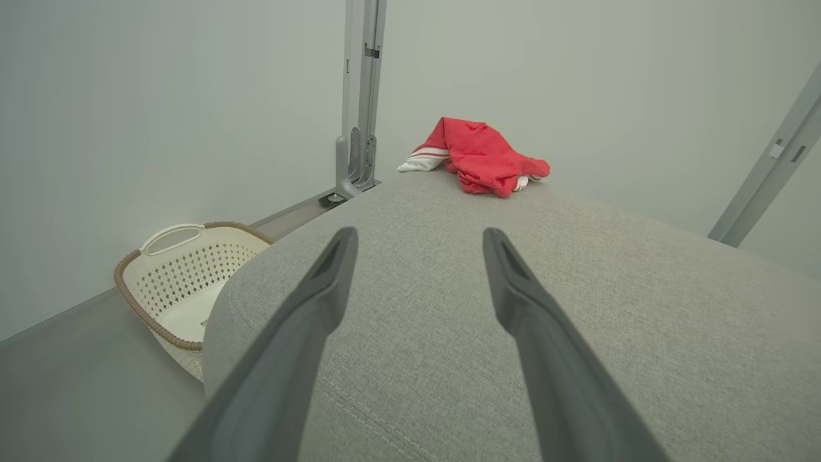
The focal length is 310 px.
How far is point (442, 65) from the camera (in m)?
0.86
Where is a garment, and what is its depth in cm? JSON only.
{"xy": [494, 171], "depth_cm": 45.1}
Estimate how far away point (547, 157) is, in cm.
82.5
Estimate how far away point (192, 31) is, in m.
0.52
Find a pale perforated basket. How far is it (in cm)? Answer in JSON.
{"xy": [172, 276], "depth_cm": 61.8}
